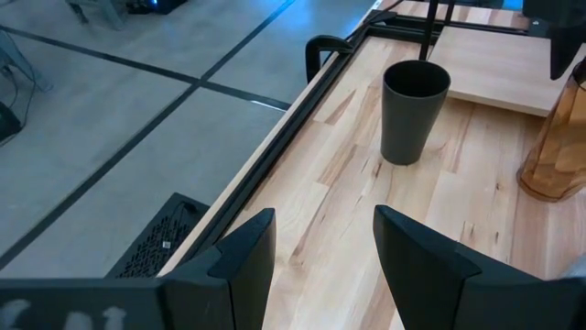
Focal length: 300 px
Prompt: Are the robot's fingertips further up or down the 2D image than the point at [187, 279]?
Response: up

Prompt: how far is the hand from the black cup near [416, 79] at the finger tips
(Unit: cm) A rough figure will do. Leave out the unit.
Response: 35

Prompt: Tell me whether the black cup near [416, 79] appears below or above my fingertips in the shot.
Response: above

